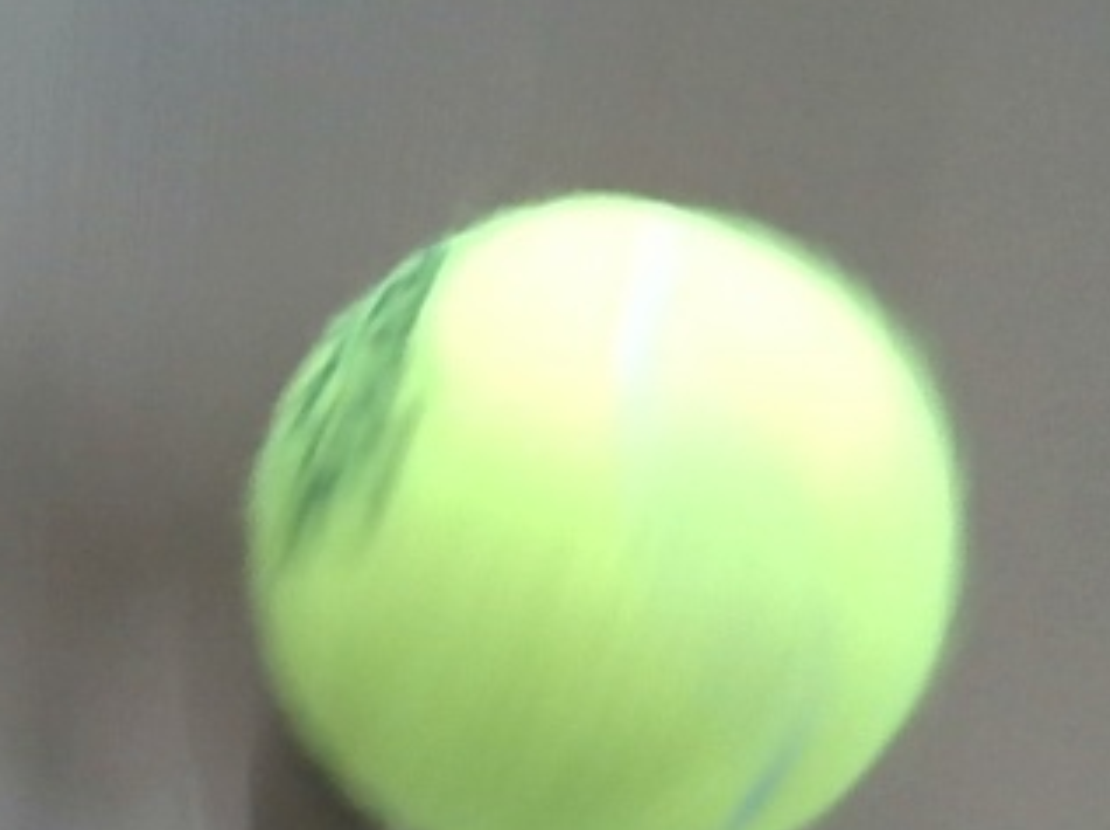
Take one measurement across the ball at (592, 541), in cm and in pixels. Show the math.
Physical size ≈ 7.7 cm
Edges: (246, 541), (961, 541)
Size in pixels = 961 - 246 = 715 px
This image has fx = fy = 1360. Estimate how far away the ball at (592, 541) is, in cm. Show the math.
Distance from the camera = focal length * physical size / size in pixels = 1360 * 7.7 / 715 = 14.6 cm
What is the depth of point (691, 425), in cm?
13.4
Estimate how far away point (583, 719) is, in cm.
13.9
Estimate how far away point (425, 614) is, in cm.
13.7
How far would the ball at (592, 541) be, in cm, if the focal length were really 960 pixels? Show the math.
Distance from the camera = focal length * physical size / size in pixels = 960 * 7.7 / 715 = 10.3 cm
